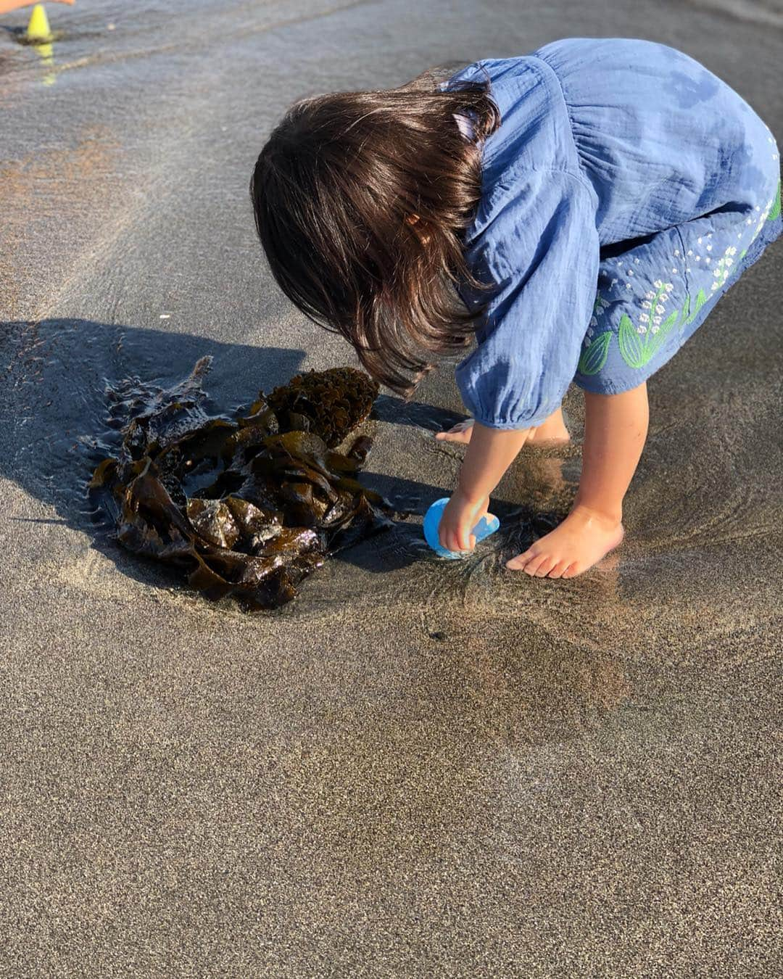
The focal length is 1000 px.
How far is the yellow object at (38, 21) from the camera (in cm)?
535.9
